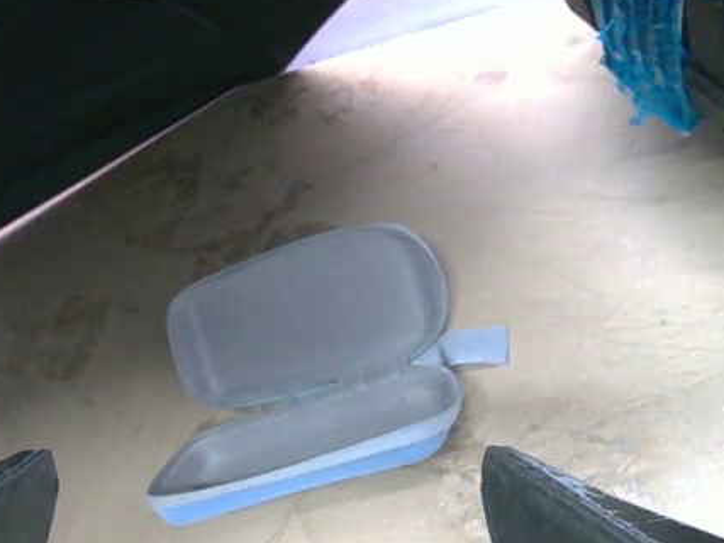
Operator: Is the case lid left or right of the gripper, and by how much? No need to be exact. Write numbers in words.
Robot: right: thirty-five millimetres
Operator: In the direction the gripper is pointing, how far off is the case lid? No need to be exact. Write numbers in words.
Robot: two hundred twenty-nine millimetres
